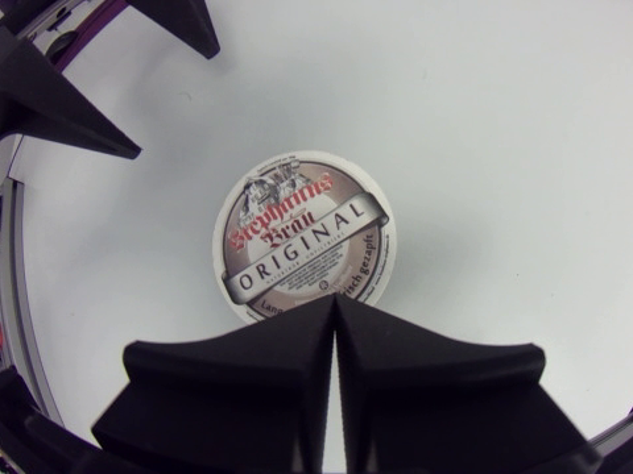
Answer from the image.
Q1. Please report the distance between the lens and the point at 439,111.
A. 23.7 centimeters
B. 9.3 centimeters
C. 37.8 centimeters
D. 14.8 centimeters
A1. D

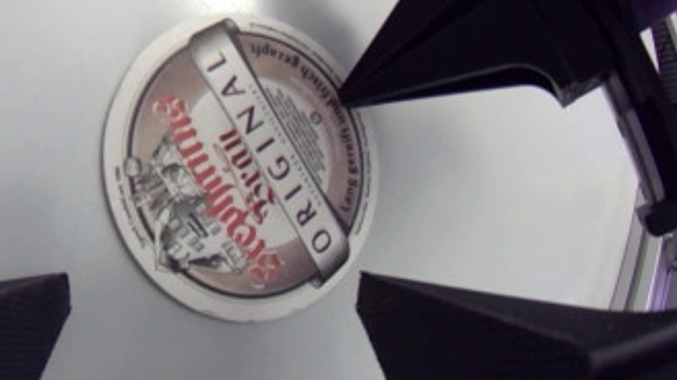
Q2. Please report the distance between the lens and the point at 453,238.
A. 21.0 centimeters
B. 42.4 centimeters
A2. A

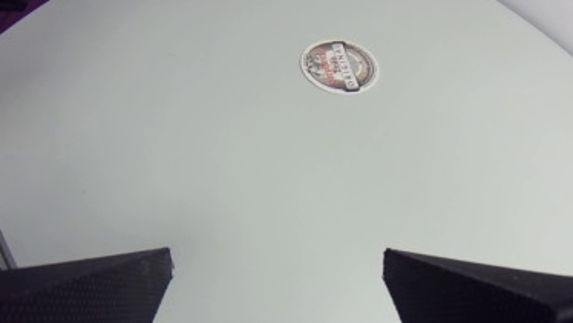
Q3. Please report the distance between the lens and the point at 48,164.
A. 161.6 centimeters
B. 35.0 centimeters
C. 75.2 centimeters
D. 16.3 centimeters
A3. B

